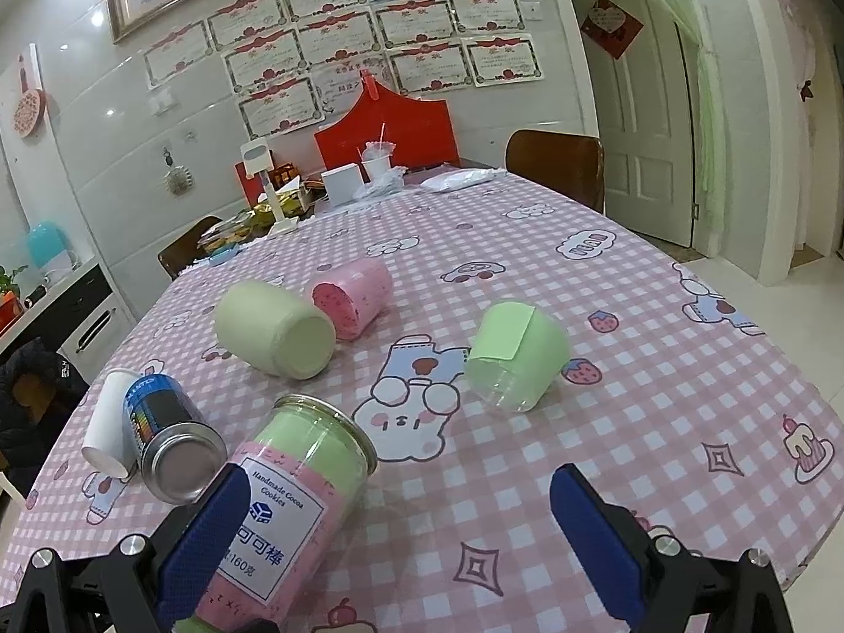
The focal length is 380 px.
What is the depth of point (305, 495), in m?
0.151
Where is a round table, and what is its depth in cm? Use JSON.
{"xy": [705, 404], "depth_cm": 18.3}
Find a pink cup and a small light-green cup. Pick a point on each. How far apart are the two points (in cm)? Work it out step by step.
Pink cup: at (355, 297), depth ~ 32.7 cm
Small light-green cup: at (516, 355), depth ~ 19.5 cm
Gap across the image ~ 11.4 cm
Depth gap = 32.7 - 19.5 = 13.2 cm
Distance = sqrt(gap across the image**2 + depth gap**2) = sqrt(11.4**2 + 13.2**2) = 17.4 cm
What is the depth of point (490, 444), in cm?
21.5
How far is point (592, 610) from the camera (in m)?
0.123
